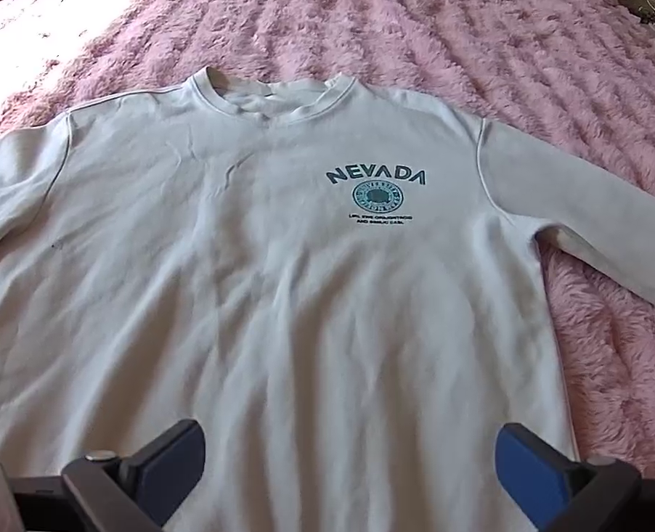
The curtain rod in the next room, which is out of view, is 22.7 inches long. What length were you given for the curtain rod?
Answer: 22.7 inches
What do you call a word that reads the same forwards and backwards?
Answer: A palindrome
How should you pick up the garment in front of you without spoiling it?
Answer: Pinch the fabric gently at a shoulder seam and lift slowly so it doesn't stretch or snag.
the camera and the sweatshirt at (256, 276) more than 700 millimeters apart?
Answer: no
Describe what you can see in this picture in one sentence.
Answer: A pale sweatshirt with a small Nevada print on the chest is spread out on a fluffy pink surface, with my two gripper jaws showing at the bottom of the view.
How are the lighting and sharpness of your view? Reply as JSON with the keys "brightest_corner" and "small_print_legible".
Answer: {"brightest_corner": "top left", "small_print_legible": false}
